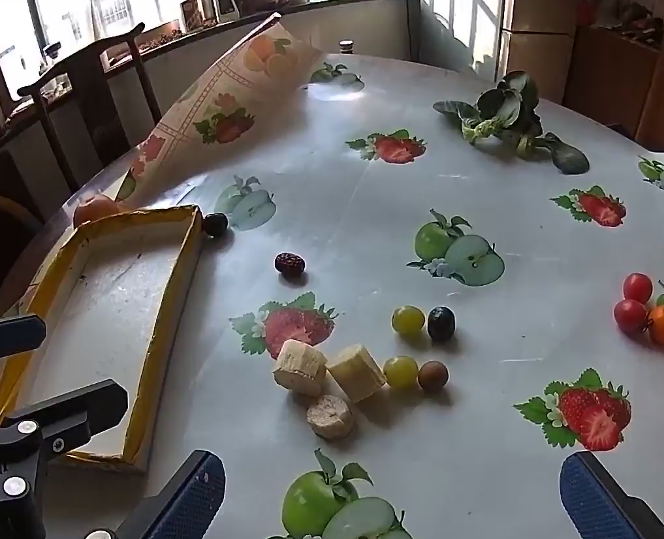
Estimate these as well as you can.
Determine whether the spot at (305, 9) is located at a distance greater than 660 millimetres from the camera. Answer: Yes
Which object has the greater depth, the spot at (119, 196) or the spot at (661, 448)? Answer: The spot at (119, 196)
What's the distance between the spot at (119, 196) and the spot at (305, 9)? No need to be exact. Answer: 1278 millimetres
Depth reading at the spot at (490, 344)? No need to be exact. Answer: 303 millimetres
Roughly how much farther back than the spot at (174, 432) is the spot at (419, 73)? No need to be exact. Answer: 276 millimetres
